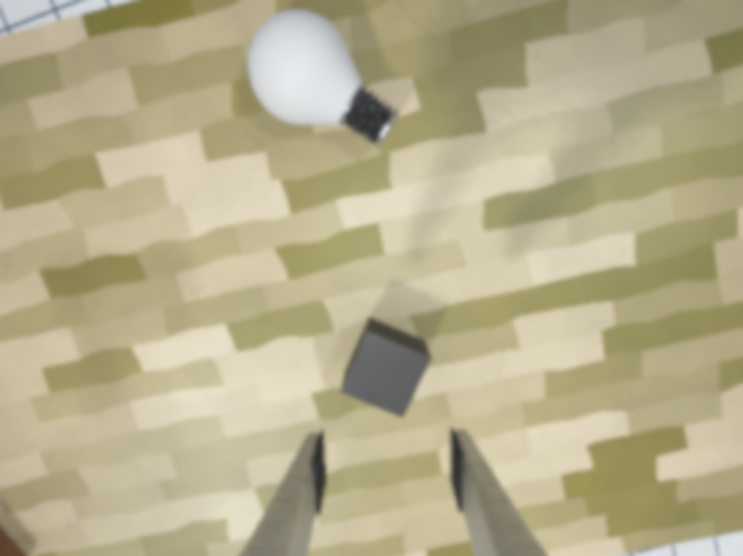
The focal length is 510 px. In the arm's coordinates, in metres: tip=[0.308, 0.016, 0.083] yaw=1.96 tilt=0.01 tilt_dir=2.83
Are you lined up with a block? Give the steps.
Block: pixel (385, 367)
Where the gripper would land: (384, 384)
Gap right in the image ≈ 0.000 m
Gap up in the image ≈ 0.008 m
Image right, in the arm's axes = (cos(yaw), sin(yaw)) = (cos(1.96), sin(1.96)) = (-0.379, 0.925)
Image up, in the arm's axes = (-sin(yaw), cos(yaw)) = (-0.925, -0.379)
Move = gap right * image right + gap up * image up = 0.000 * (-0.379, 0.925) + 0.008 * (-0.925, -0.379) = (-0.007, -0.003) m
Target = tip + move = (0.308, 0.016) + (-0.007, -0.003) = (0.301, 0.013) m
Distance to move = sqrt((-0.007)^2 + (-0.003)^2) = 0.008 m
Lined up (within 0.02 m)? 0.008 < 0.02, so yes
